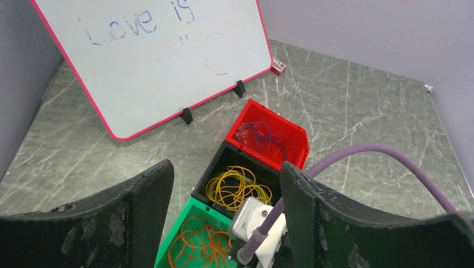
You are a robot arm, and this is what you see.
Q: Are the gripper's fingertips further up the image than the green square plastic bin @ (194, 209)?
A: Yes
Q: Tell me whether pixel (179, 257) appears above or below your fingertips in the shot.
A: Below
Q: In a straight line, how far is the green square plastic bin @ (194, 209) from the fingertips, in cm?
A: Approximately 27.0 centimeters
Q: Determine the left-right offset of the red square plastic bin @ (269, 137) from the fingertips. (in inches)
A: Right by 3.1 inches
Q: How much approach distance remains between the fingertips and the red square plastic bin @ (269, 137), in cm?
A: Approximately 26.6 centimeters
